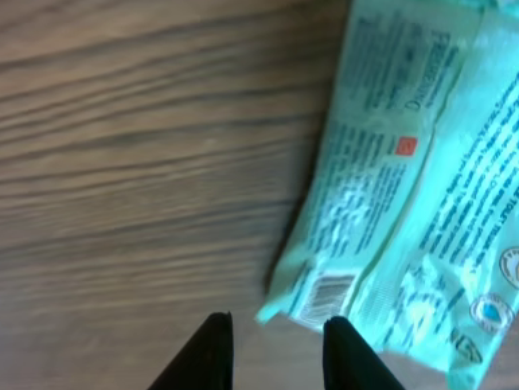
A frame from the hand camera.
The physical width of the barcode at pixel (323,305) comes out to 1.2 cm.
